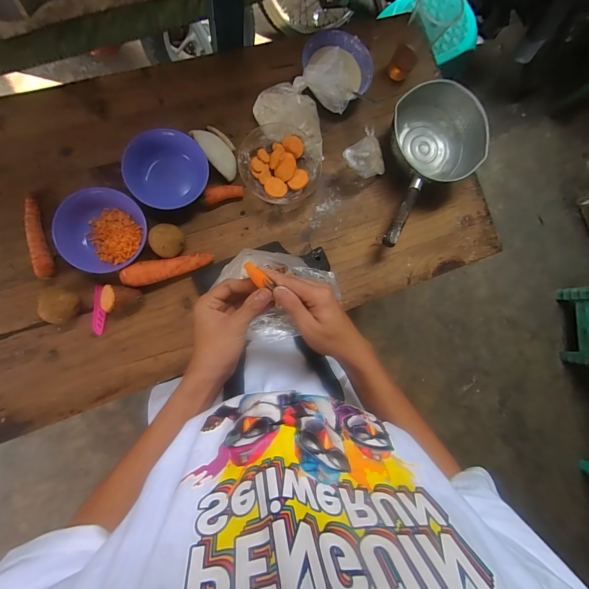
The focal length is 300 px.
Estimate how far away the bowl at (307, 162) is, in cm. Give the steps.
Endpoints: (237, 163), (321, 163)
True size ≈ 17.3 cm
Apparent size = 321 − 237 = 84 px
Distance from the camera = focal length × true size ÷ apparent size = 300 × 17.3 ÷ 84 = 61.8 cm
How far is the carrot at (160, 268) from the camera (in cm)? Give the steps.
Endpoints: (119, 277), (213, 258)
True size ≈ 18.0 cm
Apparent size = √((213 − 119)² + (277 − 258)²) = 96 px
Distance from the camera = focal length × true size ÷ apparent size = 300 × 18.0 ÷ 96 = 56.2 cm
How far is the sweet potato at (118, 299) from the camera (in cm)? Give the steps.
Endpoints: (99, 299), (141, 299)
True size ≈ 7.6 cm
Apparent size = 141 − 99 = 42 px
Distance from the camera = focal length × true size ÷ apparent size = 300 × 7.6 ÷ 42 = 54.3 cm
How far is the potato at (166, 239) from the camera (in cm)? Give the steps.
Endpoints: (147, 241), (184, 241)
True size ≈ 6.8 cm
Apparent size = 184 − 147 = 37 px
Distance from the camera = focal length × true size ÷ apparent size = 300 × 6.8 ÷ 37 = 55.1 cm
